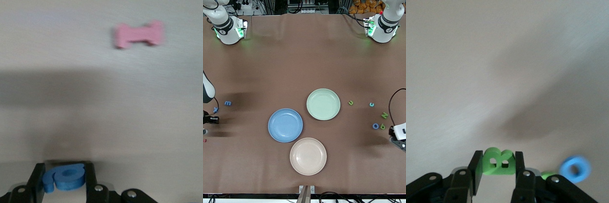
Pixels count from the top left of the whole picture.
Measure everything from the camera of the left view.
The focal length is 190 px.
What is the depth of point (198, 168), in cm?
15.3
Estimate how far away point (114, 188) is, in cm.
15.8
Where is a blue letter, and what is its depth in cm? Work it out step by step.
Pixel: (64, 177)
Edges: (42, 180), (84, 175)
Size in the image = √((84 - 42)² + (180 - 175)²) = 42 px
True size ≈ 3.1 cm
Depth = focal length × true size / size in the image = 190 × 3.1 / 42 = 14.0 cm
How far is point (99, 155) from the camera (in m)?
0.154
